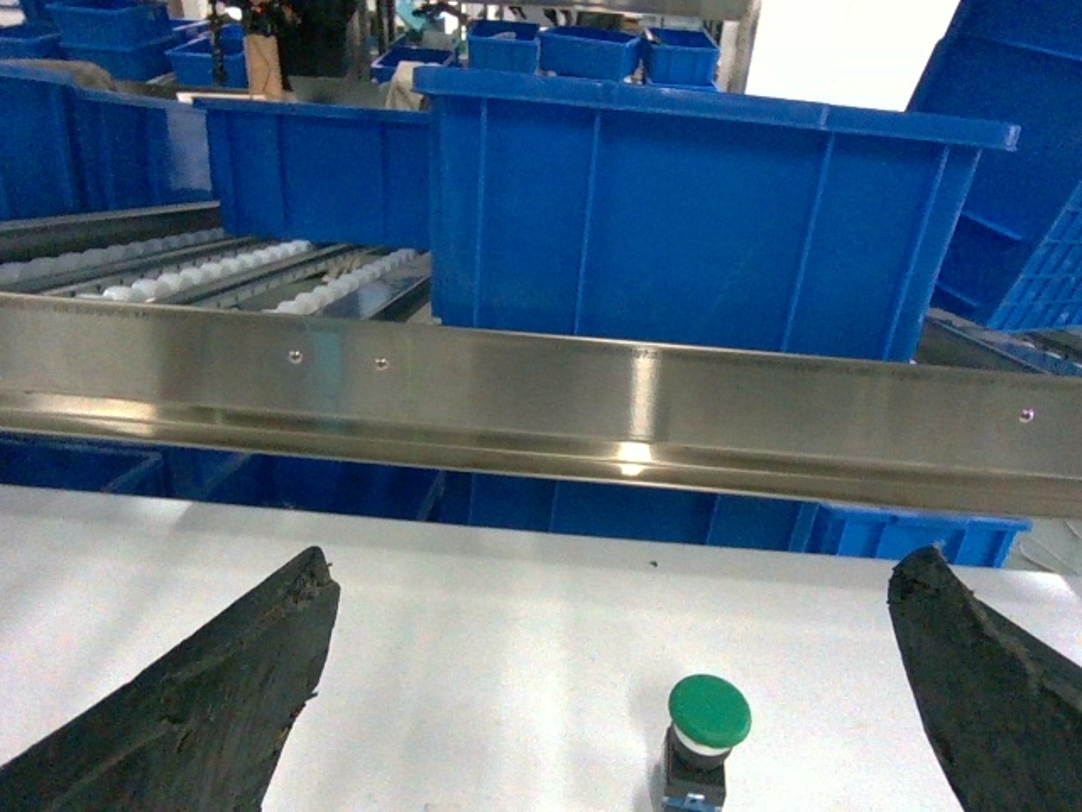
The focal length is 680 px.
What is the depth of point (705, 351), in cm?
41.6
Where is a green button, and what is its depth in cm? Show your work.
Position in the image: (707, 709)
Edges: (670, 712), (749, 712)
Apparent span = 749 − 670 = 79 px
Physical span ≈ 3.6 cm
Depth = focal length × physical span / apparent span = 680 × 3.6 / 79 = 31.0 cm
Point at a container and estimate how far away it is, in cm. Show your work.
Position in the image: (295, 168)
Edges: (308, 239), (318, 106)
Apparent span = √((318 − 308)² + (239 − 106)²) = 133 px
Physical span ≈ 16.8 cm
Depth = focal length × physical span / apparent span = 680 × 16.8 / 133 = 85.9 cm
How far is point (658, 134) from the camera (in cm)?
39.2
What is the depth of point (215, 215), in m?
1.043
